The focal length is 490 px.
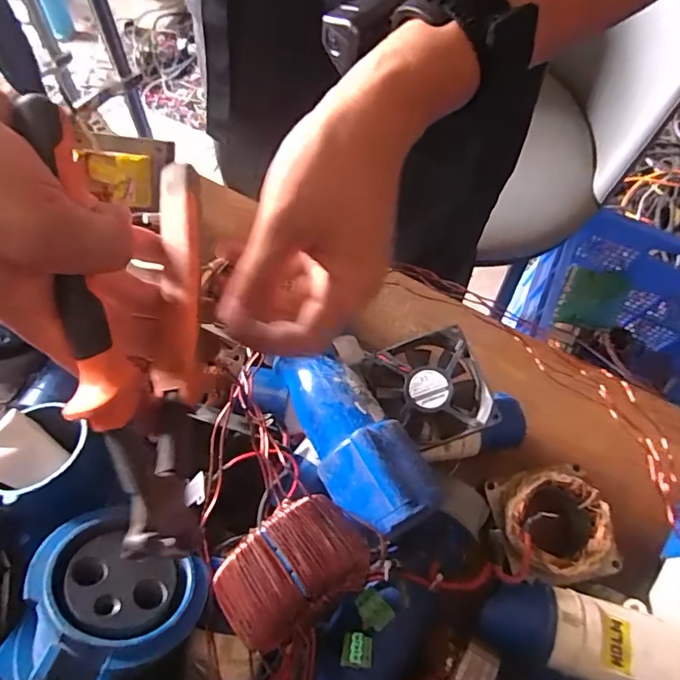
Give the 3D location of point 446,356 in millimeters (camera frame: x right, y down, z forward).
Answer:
(80, 14, 383)

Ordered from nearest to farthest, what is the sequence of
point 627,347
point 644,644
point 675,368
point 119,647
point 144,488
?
1. point 144,488
2. point 119,647
3. point 644,644
4. point 675,368
5. point 627,347

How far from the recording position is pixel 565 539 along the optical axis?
38.8cm

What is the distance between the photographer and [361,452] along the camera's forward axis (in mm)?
299

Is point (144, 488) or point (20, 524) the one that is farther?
point (20, 524)

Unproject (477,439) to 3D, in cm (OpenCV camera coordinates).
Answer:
(10.4, 7.7, 38.3)

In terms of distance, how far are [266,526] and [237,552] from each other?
0.020 meters

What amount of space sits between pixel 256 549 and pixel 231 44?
45.1 centimetres

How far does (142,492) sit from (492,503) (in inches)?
10.50

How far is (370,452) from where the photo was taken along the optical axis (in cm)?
29.5

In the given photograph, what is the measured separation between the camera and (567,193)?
85.3 centimetres

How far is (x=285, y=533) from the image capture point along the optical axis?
245mm

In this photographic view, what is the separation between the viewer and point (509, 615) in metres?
0.339

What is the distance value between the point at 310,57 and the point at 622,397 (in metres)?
0.377

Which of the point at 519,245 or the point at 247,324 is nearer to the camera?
the point at 247,324

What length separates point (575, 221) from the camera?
884 mm

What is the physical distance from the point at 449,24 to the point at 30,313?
20.5 cm

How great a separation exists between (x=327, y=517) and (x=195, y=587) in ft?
0.295

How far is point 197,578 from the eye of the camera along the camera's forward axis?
0.912 feet

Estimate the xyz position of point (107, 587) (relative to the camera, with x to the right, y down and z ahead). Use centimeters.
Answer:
(-12.8, 13.6, 25.6)

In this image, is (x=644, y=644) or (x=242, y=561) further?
(x=644, y=644)

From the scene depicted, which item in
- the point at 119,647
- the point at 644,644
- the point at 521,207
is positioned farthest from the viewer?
the point at 521,207

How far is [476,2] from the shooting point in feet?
0.698
